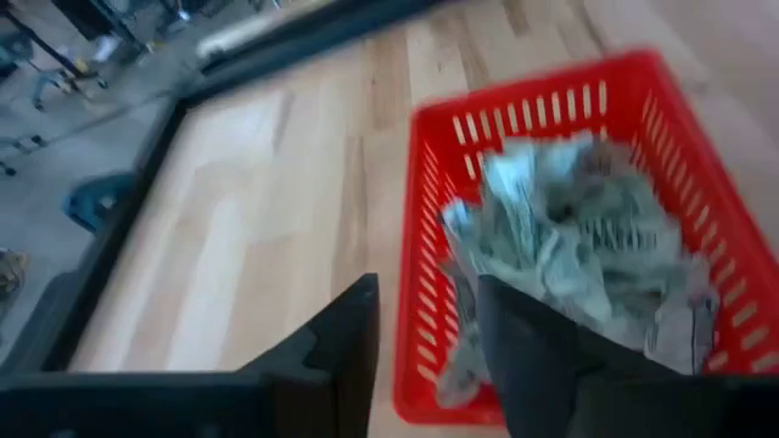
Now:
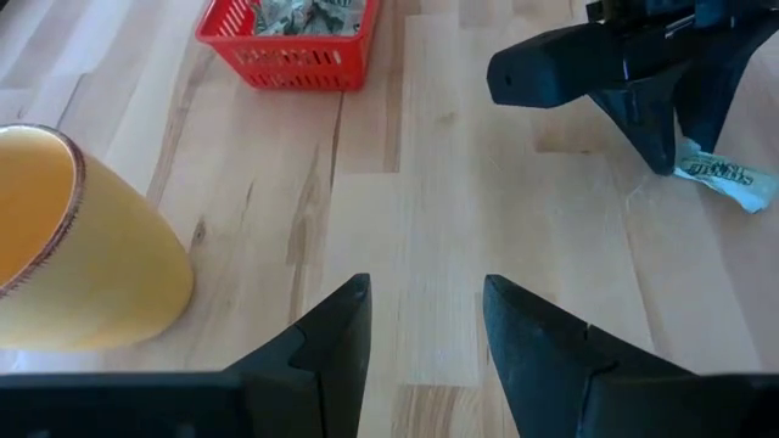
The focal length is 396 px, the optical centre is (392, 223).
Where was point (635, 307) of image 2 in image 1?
out of view
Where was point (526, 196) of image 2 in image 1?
out of view
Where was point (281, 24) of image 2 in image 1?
hidden
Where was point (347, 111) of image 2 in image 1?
out of view
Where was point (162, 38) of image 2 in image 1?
[294, 304]
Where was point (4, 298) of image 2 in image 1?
out of view
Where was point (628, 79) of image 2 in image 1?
moved
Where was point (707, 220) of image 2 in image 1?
out of view
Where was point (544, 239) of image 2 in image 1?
out of view
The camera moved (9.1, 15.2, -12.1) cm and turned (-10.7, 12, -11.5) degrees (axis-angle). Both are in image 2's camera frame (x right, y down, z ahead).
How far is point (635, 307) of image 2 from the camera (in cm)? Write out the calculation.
Same point in image 1: out of view, so can't triangulate
Estimated depth ≈ 20.4 cm
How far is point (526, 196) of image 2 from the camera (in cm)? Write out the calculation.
Same point in image 1: out of view, so can't triangulate
Estimated depth ≈ 23.9 cm
